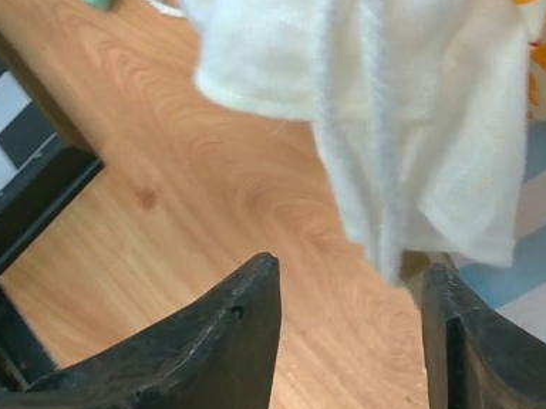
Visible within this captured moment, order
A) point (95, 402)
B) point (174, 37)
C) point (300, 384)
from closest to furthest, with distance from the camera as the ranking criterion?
point (95, 402) < point (300, 384) < point (174, 37)

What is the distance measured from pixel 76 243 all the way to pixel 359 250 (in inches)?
7.86

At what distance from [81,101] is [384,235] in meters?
0.344

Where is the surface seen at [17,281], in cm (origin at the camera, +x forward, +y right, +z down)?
(44.8, -17.0, 5.3)

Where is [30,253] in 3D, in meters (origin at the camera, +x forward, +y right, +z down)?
(0.449, -0.163, 0.033)

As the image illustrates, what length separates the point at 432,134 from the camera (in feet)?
0.530

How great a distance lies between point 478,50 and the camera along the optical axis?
0.501 ft

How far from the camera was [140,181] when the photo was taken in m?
0.426

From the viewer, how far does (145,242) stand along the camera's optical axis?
412 millimetres

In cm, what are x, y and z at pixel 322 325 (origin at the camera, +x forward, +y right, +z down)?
(34.6, 2.9, 6.9)

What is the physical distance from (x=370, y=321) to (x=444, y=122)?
0.194 m

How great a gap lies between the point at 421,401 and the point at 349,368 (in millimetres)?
43

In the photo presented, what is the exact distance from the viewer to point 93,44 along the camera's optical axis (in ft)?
1.564

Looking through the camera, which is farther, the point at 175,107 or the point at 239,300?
the point at 175,107

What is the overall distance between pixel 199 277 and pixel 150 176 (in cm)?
8.1

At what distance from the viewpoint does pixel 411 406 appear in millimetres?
313

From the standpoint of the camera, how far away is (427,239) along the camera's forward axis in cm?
17.7

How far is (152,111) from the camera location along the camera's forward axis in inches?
17.20

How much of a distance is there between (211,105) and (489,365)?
14.09 inches

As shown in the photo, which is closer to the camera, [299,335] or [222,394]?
[222,394]

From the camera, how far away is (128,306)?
404 mm

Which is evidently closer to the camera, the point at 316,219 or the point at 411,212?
the point at 411,212

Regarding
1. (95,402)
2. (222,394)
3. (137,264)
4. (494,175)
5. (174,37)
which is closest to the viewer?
(95,402)
